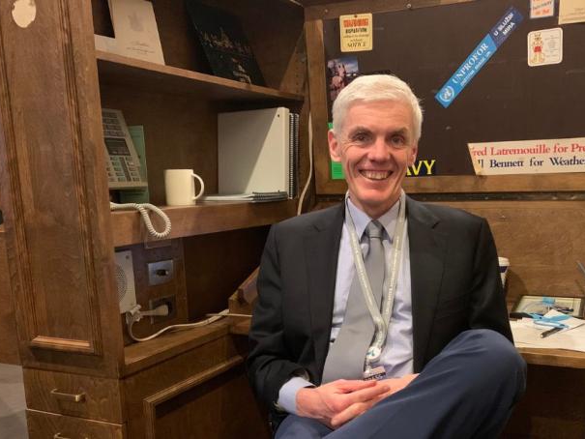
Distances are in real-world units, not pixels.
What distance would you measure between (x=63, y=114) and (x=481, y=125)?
1.33 meters

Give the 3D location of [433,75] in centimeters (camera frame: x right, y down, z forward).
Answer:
(52, -53, 180)

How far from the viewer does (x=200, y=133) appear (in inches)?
76.5

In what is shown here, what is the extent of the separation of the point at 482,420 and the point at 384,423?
0.21 metres

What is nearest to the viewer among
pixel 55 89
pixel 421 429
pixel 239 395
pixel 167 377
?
pixel 421 429

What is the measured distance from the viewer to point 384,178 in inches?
49.3

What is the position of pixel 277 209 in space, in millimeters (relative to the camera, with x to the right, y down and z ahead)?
(-55, -40, 1955)

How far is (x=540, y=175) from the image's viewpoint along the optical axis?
167 cm

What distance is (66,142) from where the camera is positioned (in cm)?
121

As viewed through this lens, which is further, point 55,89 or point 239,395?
point 239,395

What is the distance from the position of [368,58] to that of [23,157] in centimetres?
123

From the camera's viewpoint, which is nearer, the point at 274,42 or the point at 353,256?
the point at 353,256

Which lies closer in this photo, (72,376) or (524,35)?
(72,376)

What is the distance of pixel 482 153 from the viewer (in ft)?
5.72

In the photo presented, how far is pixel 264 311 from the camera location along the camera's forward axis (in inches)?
54.0

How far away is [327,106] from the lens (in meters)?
2.00

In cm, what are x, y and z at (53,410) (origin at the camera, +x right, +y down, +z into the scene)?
(-63, 51, 136)

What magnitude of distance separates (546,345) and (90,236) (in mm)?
1217

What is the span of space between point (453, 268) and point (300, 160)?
102cm

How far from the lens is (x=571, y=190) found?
164cm

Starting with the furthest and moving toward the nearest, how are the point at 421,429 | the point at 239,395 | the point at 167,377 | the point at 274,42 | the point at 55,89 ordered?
1. the point at 274,42
2. the point at 239,395
3. the point at 167,377
4. the point at 55,89
5. the point at 421,429

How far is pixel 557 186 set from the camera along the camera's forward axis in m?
1.64

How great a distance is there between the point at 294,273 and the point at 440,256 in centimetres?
39
